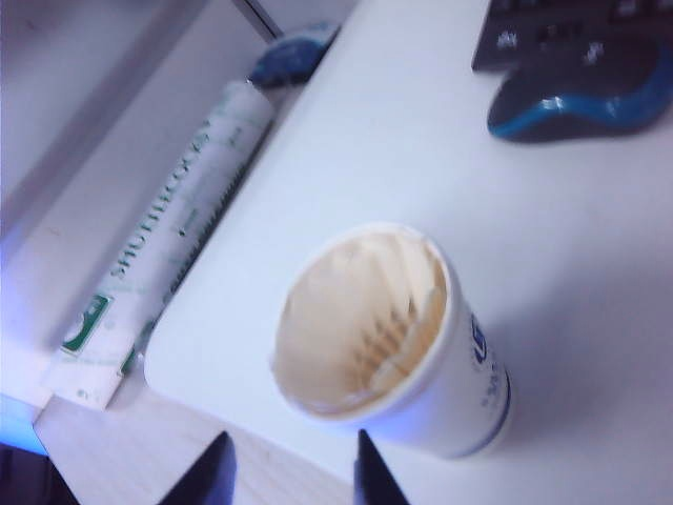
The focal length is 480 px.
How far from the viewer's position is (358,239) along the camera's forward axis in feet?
0.61

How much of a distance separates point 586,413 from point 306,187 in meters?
0.27

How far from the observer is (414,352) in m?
0.15

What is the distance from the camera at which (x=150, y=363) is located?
394 millimetres

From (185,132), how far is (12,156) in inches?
7.81

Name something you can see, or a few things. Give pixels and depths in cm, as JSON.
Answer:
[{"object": "badminton", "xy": [368, 317], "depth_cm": 17.7}]

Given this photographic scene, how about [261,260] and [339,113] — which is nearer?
[261,260]

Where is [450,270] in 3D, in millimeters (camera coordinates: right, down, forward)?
(35, 6, 153)

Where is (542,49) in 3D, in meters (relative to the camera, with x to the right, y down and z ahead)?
(0.122, -0.123, 0.294)

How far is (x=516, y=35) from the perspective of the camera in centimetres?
30.8

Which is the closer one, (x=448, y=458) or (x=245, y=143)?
(x=448, y=458)

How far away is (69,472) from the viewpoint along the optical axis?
0.47 meters

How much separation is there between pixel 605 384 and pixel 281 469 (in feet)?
0.76

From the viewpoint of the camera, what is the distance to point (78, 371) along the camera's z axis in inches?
17.99

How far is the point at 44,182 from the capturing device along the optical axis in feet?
1.77

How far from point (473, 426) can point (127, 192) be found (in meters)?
0.54

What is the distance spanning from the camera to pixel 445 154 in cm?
32.2

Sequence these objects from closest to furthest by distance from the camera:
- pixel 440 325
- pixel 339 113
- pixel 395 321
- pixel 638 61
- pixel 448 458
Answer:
1. pixel 440 325
2. pixel 395 321
3. pixel 448 458
4. pixel 638 61
5. pixel 339 113
